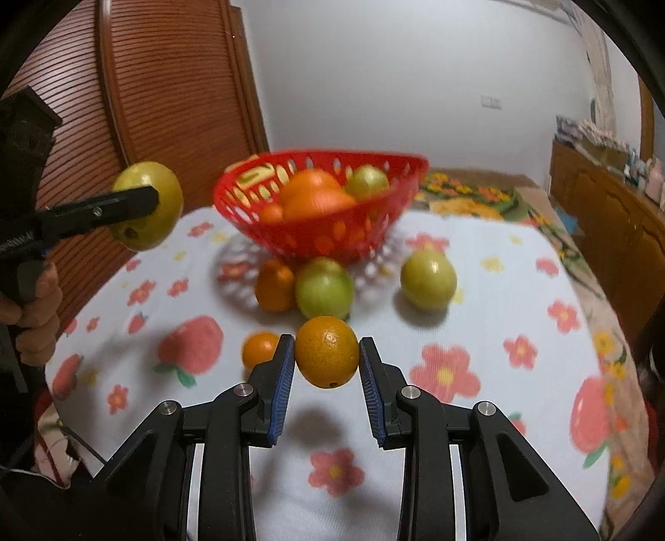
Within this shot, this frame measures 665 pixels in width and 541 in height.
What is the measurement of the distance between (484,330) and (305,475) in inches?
7.09

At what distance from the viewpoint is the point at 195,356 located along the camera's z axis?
0.681 feet

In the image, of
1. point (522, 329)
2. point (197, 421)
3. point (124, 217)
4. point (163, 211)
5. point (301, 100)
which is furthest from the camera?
point (301, 100)

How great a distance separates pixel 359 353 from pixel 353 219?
107 millimetres

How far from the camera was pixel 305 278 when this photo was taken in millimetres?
203

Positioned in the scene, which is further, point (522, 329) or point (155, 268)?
point (155, 268)

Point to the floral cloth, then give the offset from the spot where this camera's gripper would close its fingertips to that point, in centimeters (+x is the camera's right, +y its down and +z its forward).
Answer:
(457, 375), offset (9.7, 3.7, 3.3)

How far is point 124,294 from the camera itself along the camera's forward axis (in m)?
0.301

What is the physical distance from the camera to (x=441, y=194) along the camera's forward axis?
1.009 meters

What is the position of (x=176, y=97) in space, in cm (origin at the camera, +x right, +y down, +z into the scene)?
(-58.1, -69.1, 68.2)

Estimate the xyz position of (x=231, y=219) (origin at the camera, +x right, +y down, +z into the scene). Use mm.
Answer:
(-83, -49, 210)

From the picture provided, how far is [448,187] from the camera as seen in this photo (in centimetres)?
106.3

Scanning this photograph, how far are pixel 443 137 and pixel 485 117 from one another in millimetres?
410

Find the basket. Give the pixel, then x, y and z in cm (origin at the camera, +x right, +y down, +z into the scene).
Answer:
(333, 237), at (0.6, -3.0, 20.3)

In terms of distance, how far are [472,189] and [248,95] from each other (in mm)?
1214

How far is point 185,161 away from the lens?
0.832 meters

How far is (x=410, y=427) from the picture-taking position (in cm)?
6.5

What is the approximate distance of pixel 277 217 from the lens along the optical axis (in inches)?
10.98

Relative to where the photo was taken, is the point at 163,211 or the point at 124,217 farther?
the point at 163,211

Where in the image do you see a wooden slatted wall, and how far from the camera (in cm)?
(166, 83), 61.6 cm
